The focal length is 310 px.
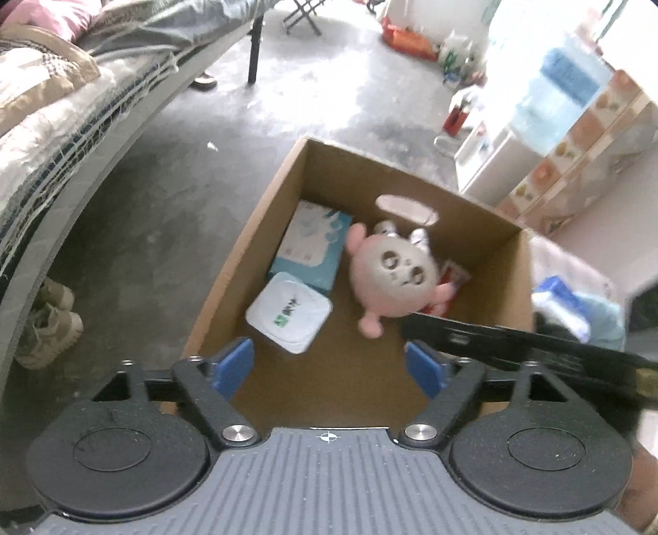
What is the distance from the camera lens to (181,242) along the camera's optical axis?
0.756 meters

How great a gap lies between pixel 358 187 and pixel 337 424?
10.10 inches

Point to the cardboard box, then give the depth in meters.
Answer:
[230, 288], 0.223 meters

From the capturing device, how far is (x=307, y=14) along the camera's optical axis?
139.4cm

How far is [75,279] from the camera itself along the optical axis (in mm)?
630

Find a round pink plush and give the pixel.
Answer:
(391, 280)

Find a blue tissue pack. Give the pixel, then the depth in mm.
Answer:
(309, 251), 340 mm

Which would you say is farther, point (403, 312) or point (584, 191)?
point (584, 191)

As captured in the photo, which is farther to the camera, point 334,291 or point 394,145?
point 394,145

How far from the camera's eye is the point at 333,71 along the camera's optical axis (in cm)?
129.8

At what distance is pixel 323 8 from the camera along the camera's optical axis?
1815mm

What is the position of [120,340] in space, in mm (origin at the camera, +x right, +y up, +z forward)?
(-506, -165, 608)

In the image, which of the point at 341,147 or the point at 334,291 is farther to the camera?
the point at 334,291

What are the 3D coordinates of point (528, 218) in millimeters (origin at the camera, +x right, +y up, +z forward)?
(556, 150, 732)

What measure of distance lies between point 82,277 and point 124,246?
15.5 centimetres

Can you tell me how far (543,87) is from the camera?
0.609m

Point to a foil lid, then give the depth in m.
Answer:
(290,313), 0.269 m

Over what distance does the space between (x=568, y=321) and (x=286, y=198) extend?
1.299 feet

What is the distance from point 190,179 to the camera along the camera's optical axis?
846 mm

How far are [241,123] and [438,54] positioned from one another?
5.194 ft

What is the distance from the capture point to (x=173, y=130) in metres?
0.921
